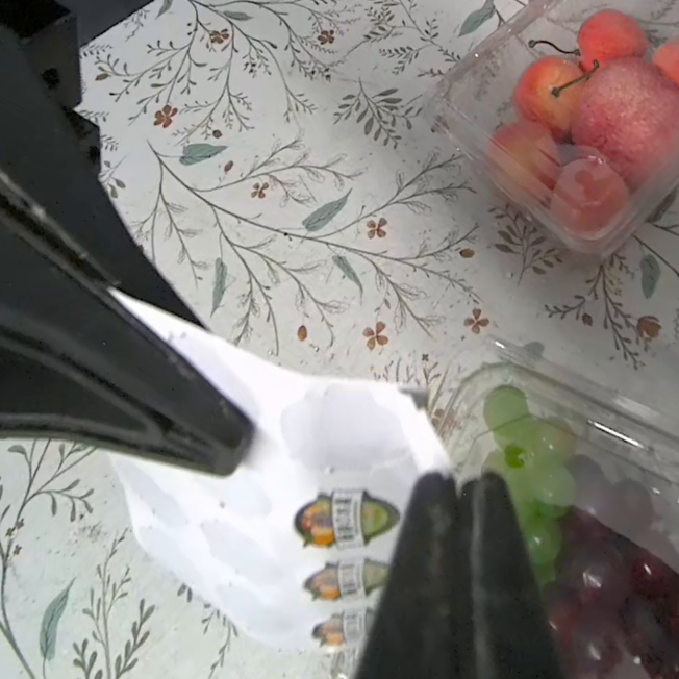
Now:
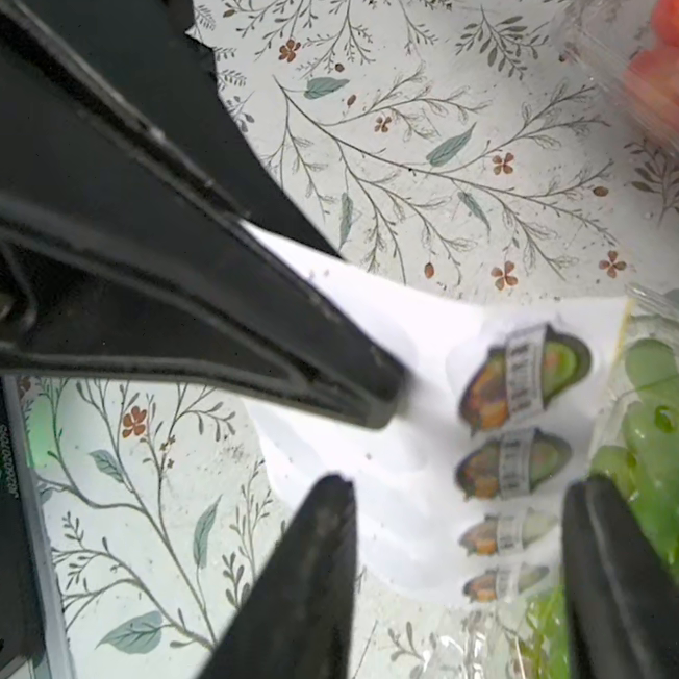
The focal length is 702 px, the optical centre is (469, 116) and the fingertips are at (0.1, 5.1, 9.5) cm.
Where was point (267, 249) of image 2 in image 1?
[131, 314]
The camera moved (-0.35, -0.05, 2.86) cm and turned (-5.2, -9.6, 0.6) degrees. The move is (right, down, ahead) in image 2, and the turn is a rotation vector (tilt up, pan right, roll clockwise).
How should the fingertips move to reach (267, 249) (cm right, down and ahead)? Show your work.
Same point in image 1: (131, 314)
Lens distortion: small, but non-square pixels can throw off triangulation
Depth by eye ≈ 9.4 cm
Right of the camera = (x − centre x) × depth ÷ focal length = (267 − 469) × 9.4 ÷ 702 = -2.7 cm
Down from the camera = (y − centre y) × depth ÷ focal length = (249 − 116) × 9.4 ÷ 702 = 1.8 cm
Offset = (right, down, depth) − fingertips = (-2.7, 1.8, 9.4) − (0.1, 5.1, 9.5) = (-2.8, -3.3, -0.1) cm
Is that point where the fingertips would close? no
